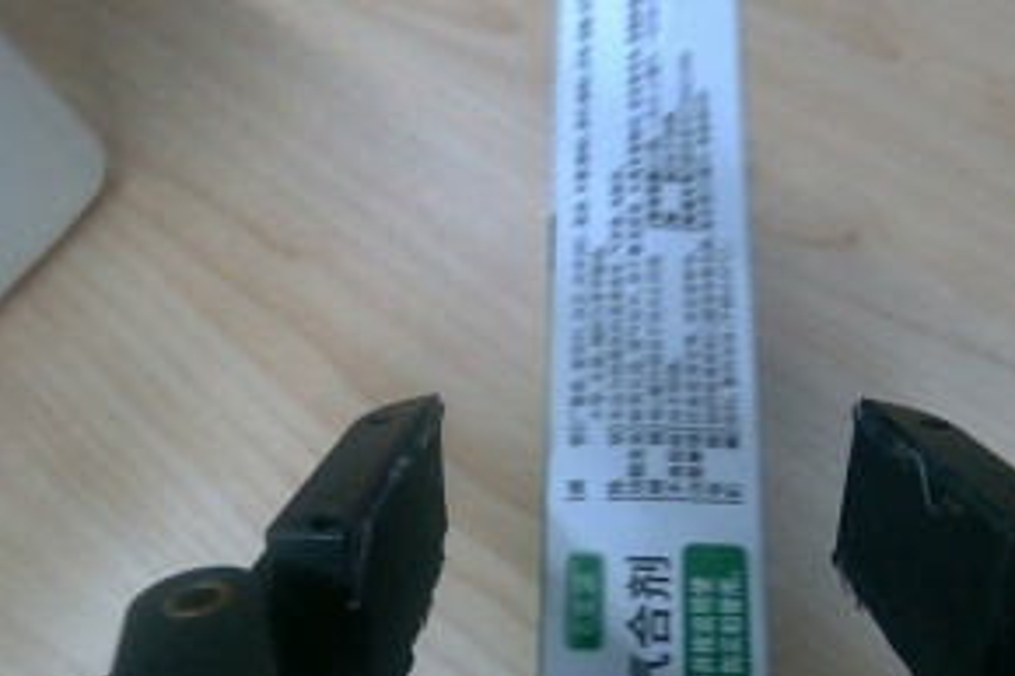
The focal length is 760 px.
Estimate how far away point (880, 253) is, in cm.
20.6
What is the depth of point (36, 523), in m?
0.19
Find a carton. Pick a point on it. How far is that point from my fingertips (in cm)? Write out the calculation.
Where the fingertips would meet: at (629, 464), depth ≈ 11.2 cm
Carton: at (652, 352), depth ≈ 10.0 cm
Ahead = object depth - fingertip depth = 10.0 - 11.2 = -1.2 cm
Right of the fingertips ≈ 0.2 cm
Down from the fingertips ≈ -1.5 cm
Total distance = sqrt(ahead^2 + right^2 + down^2) = sqrt((-1.2)^2 + 0.2^2 + (-1.5)^2) = 1.9 cm
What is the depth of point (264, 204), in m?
0.21
